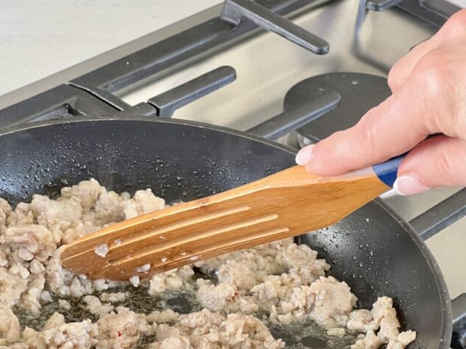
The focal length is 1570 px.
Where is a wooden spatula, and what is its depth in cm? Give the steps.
Location: (226, 223)
Edge pixels: (66, 265), (396, 171)
Span in the image = sqrt((396 - 66)**2 + (265 - 171)**2) = 343 px
Actual span ~ 17.5 cm
Depth = focal length * actual span / span in the image = 1570 * 17.5 / 343 = 80.1 cm
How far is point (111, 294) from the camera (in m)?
0.844
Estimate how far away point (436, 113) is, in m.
0.691
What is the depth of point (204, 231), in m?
0.806
